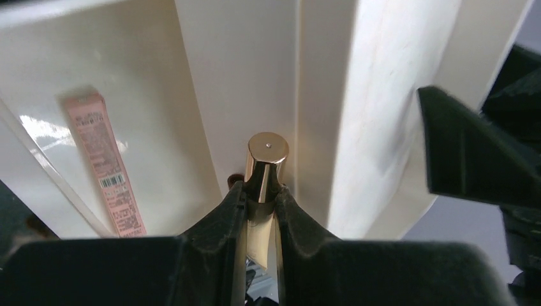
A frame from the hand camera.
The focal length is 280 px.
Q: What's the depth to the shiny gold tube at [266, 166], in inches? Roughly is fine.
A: 4 in
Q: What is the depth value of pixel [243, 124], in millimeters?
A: 145 mm
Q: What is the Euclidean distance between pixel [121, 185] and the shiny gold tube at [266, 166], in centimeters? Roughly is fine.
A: 15 cm
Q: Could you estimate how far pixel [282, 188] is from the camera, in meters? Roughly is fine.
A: 0.13 m
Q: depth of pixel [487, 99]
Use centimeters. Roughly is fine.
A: 24 cm
